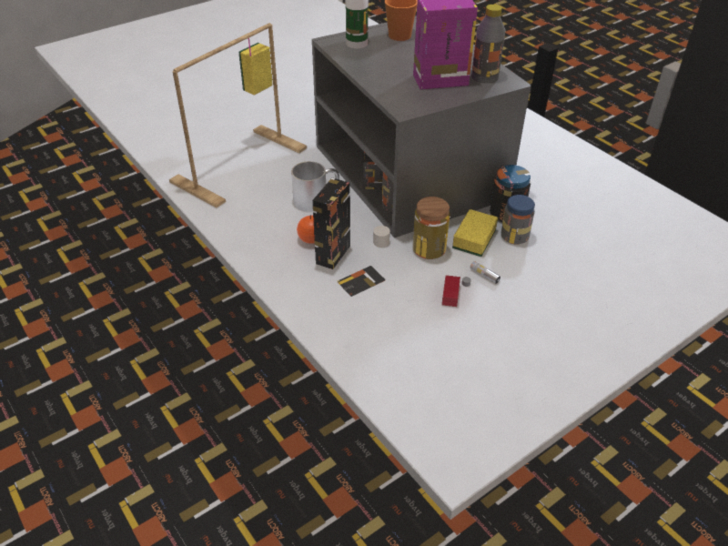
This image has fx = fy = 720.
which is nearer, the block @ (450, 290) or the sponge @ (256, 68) The block, I think.
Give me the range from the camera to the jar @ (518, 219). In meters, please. About 1.51 meters.
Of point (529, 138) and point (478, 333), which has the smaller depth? I'd say point (478, 333).
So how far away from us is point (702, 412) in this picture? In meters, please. I'd say 2.33 meters.
